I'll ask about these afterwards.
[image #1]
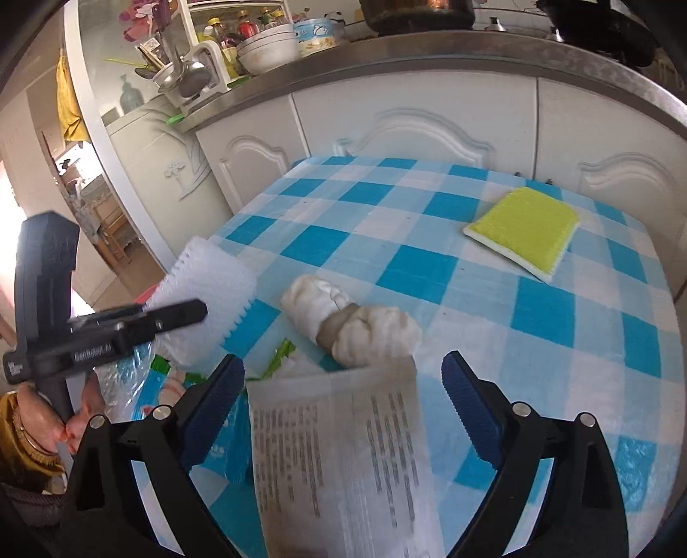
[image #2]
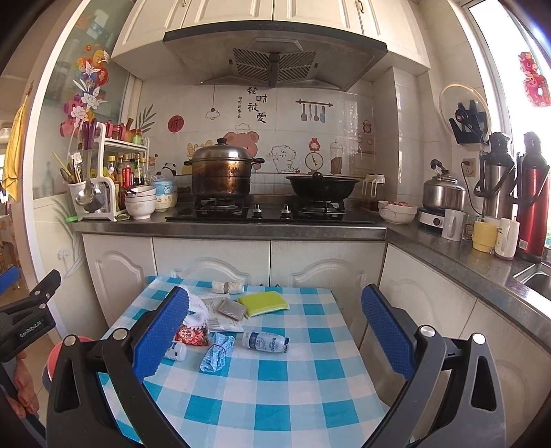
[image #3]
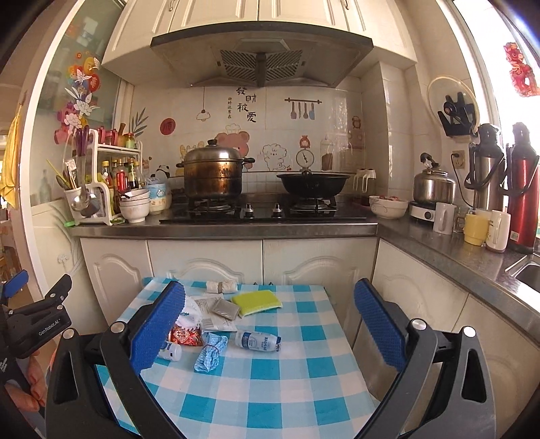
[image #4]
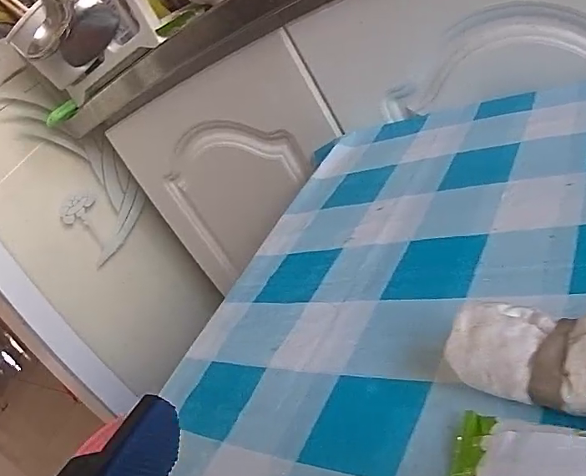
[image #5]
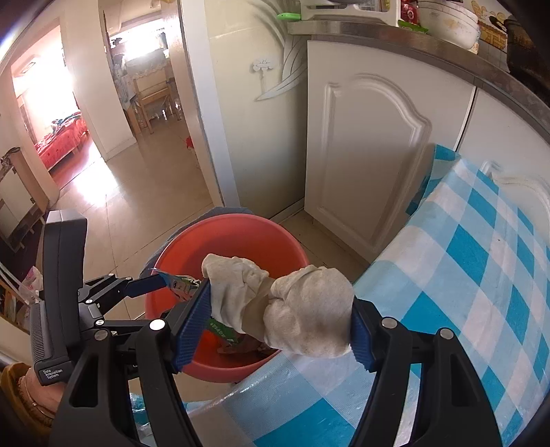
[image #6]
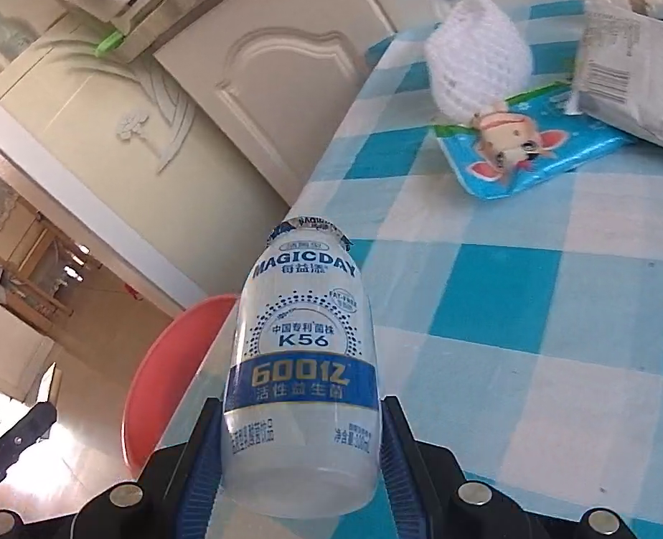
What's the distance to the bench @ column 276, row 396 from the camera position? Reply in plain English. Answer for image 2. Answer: Somewhere near 28.4 cm.
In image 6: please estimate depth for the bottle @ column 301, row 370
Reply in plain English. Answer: That's 10.1 cm.
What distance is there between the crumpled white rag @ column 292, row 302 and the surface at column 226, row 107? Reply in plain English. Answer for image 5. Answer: About 53.5 cm, straight-line.
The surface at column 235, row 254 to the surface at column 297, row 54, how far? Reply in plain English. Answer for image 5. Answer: Roughly 57.3 cm.
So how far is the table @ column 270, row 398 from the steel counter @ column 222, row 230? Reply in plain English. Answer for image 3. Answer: Estimated: 47.5 cm.
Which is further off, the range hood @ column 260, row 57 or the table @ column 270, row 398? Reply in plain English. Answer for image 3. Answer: The range hood, it's more distant.
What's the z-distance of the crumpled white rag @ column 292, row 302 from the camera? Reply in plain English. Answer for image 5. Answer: 10.1 cm.
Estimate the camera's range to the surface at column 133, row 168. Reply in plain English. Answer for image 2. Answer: Roughly 76.5 cm from the viewpoint.
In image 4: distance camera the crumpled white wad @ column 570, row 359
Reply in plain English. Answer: 16.7 cm from the camera.
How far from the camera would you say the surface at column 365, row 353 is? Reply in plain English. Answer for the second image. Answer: I'd estimate 73.5 cm.
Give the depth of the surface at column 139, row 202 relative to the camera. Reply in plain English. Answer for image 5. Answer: I'd estimate 115.8 cm.
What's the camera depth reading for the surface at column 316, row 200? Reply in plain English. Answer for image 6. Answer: Approximately 33.2 cm.
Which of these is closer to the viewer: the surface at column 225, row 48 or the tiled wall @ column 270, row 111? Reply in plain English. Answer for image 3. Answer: The surface at column 225, row 48 is closest.
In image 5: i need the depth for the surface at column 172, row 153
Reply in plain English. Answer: The camera is 151.2 cm from the surface at column 172, row 153.
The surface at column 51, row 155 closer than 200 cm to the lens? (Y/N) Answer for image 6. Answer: Y.
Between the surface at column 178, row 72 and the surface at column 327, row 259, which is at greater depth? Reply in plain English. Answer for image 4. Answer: Probably the surface at column 178, row 72.
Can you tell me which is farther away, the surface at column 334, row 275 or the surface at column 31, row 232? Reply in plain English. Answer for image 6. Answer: The surface at column 31, row 232.
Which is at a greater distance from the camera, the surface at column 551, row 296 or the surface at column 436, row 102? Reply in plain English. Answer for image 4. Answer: That's the surface at column 436, row 102.
